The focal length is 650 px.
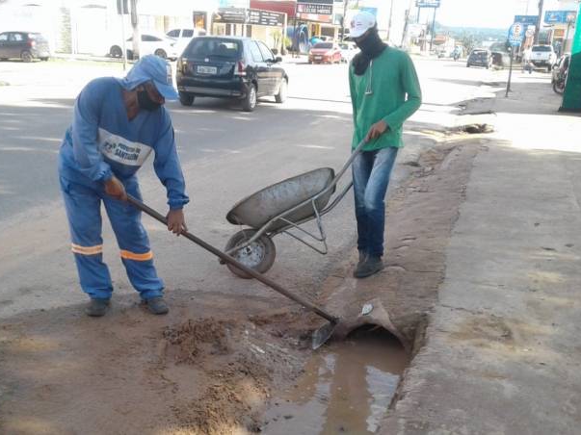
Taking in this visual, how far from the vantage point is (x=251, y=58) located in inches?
603

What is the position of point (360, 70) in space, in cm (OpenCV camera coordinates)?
(52, -109, 487)

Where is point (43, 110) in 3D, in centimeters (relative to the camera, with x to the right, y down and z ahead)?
(-499, -217, 1306)

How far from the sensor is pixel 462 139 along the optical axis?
501 inches

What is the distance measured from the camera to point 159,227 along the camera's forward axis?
244 inches

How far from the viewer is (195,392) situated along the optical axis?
3338 mm

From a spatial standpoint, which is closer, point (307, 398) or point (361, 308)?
point (307, 398)

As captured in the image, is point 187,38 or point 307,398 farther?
point 187,38

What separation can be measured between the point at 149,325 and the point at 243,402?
97 centimetres

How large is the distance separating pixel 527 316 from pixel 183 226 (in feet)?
7.53

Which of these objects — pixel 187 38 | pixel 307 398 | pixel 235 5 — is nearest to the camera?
pixel 307 398

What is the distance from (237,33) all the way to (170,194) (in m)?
45.7

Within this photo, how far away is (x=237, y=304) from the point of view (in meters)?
4.58

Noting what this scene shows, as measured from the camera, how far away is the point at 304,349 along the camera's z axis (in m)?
4.14

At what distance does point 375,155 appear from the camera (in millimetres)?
4957

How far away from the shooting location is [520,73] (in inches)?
1680

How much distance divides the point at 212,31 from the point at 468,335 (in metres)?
44.7

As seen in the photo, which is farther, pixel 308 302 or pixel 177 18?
pixel 177 18

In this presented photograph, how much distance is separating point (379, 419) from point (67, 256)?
2925 millimetres

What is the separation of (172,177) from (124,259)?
0.64m

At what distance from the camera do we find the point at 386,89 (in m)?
4.79

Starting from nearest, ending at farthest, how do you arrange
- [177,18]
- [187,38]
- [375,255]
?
1. [375,255]
2. [187,38]
3. [177,18]

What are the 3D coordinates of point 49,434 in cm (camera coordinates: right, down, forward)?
(-108, 97, 289)
